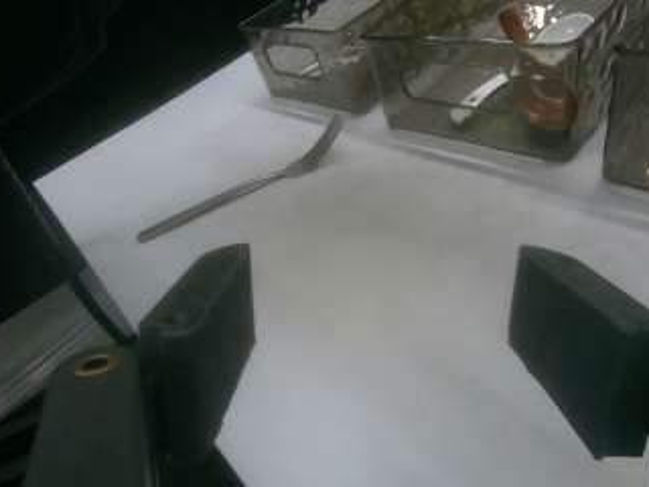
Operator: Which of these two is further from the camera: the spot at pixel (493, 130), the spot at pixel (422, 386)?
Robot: the spot at pixel (493, 130)
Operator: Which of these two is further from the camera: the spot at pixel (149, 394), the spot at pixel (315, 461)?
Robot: the spot at pixel (315, 461)
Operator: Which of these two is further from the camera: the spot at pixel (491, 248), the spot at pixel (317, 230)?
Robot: the spot at pixel (317, 230)
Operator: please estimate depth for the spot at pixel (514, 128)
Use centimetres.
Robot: approx. 27 cm
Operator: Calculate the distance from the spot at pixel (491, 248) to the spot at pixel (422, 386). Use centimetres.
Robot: approx. 9 cm
